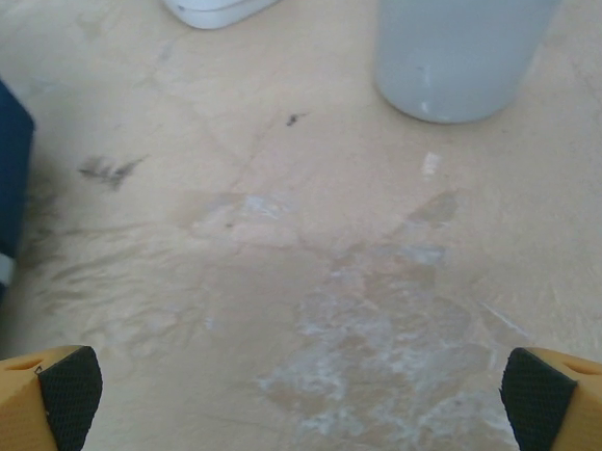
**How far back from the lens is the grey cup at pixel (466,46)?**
Around 0.161 metres

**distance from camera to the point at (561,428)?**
Around 0.075 metres

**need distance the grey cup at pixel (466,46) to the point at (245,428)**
Around 0.167 metres

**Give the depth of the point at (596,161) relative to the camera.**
Around 0.184 metres

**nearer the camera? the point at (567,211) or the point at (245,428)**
The point at (245,428)

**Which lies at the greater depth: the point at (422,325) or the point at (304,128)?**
The point at (304,128)

